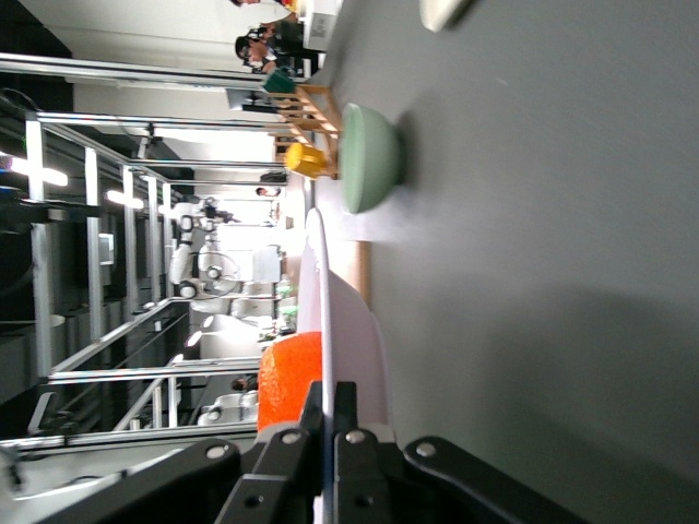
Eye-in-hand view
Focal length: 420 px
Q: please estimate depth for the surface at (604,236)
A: Along the camera's viewing axis, the surface at (604,236) is 19.7 centimeters out.
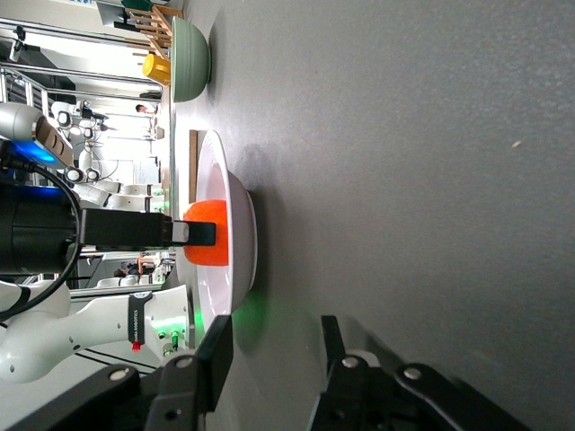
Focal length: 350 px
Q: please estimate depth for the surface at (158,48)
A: Along the camera's viewing axis, the surface at (158,48) is 112.0 centimeters out.
